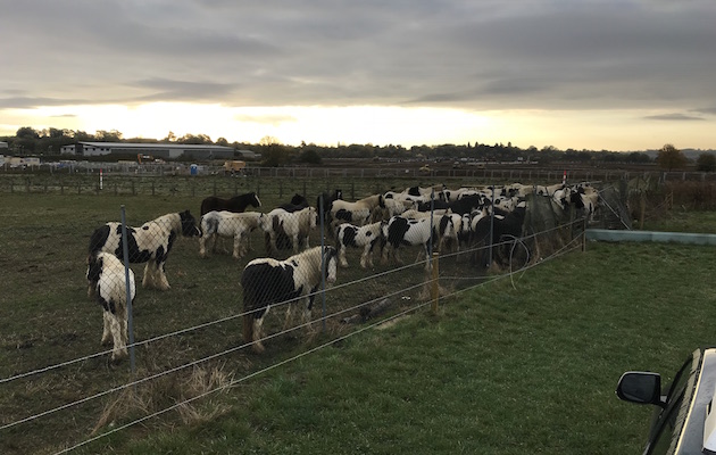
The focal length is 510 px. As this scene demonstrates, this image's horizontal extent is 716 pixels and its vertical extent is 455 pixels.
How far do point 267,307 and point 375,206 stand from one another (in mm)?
11433

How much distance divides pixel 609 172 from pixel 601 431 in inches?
2155

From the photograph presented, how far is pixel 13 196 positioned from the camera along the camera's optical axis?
29750mm

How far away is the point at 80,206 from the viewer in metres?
25.1

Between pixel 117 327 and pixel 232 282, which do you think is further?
pixel 232 282

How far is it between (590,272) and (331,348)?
7828 mm

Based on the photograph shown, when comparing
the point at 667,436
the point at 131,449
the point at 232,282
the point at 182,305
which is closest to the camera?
the point at 667,436

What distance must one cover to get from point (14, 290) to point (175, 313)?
13.2ft

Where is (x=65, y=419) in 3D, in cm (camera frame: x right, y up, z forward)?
(-323, -211, 560)

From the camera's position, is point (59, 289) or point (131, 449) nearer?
point (131, 449)

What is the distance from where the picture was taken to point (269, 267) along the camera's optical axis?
784cm

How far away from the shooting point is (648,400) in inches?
112

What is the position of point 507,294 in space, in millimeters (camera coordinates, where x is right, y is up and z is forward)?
(2960, -1317, 10039)

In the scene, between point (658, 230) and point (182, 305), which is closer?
point (182, 305)

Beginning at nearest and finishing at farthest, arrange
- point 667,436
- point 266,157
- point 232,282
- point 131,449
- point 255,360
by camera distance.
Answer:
point 667,436
point 131,449
point 255,360
point 232,282
point 266,157

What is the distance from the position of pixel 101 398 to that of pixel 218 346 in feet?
6.27

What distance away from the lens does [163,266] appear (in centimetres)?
1101

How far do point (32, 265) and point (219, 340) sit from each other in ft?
25.4

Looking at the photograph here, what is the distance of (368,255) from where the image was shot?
1346 centimetres

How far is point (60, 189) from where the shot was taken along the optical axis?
32.9 metres

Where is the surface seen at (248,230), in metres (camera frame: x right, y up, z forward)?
(-3.14, -0.08, 14.51)

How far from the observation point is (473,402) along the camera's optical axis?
564 centimetres

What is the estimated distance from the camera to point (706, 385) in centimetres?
221
